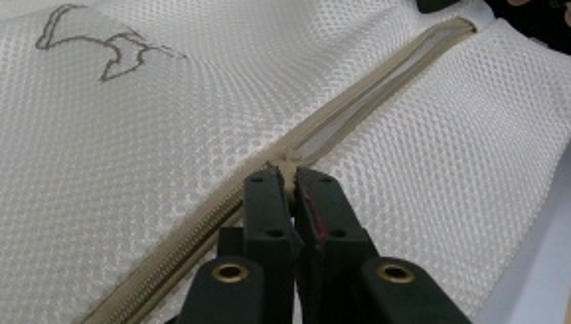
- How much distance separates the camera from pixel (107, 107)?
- 19.2 centimeters
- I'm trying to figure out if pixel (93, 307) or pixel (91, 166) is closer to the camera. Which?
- pixel (93, 307)
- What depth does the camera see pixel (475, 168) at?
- 19.6 centimeters
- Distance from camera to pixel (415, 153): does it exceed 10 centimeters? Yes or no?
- yes
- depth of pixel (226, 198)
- 13.4 centimeters
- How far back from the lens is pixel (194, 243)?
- 12.3 centimeters
